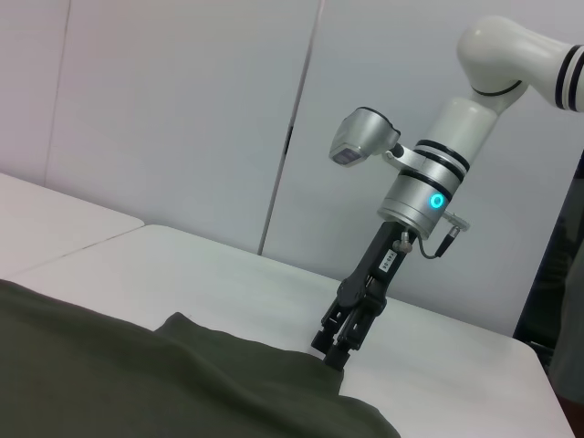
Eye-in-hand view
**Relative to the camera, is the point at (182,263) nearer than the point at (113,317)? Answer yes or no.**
no

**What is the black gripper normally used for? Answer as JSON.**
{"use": "grasping and holding objects"}

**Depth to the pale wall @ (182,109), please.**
828 mm

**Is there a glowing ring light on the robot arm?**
Yes, a blue-green ring is glowing on the arm.

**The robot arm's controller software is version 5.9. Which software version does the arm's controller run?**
The arm's controller runs software version 5.9.

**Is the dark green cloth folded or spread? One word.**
Spread

